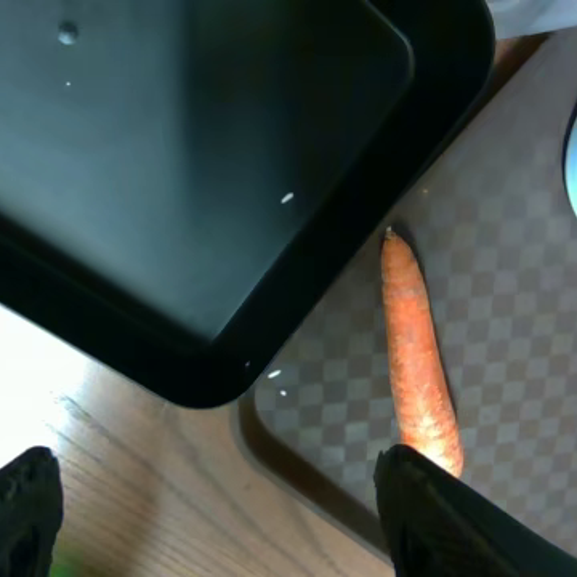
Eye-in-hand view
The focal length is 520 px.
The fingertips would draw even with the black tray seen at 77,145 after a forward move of 14.5 cm.
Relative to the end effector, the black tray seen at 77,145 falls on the left.
